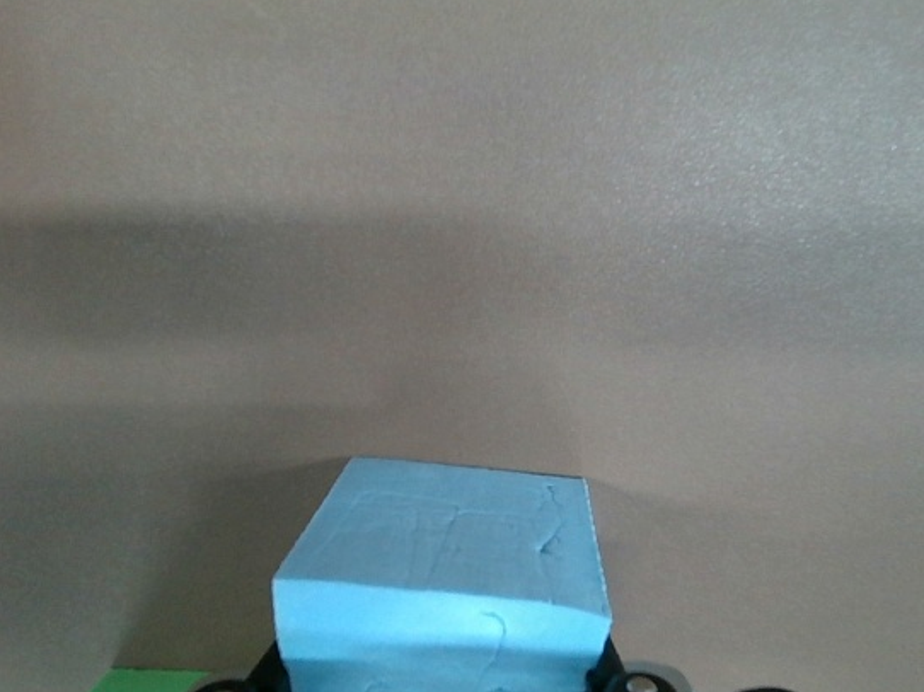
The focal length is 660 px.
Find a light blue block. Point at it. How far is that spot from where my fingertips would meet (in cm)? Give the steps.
Where the fingertips would meet: at (448, 624), depth ~ 16.4 cm
Light blue block: at (444, 619), depth ~ 11.5 cm
Ahead = object depth - fingertip depth = 11.5 - 16.4 = -4.9 cm
Right of the fingertips ~ 0.2 cm
Down from the fingertips ~ -1.9 cm
Total distance = sqrt(ahead**2 + right**2 + down**2) = sqrt((-4.9)**2 + 0.2**2 + (-1.9)**2) = 5.3 cm
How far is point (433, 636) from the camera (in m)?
0.12
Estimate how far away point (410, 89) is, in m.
0.15
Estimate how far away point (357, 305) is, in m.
0.16
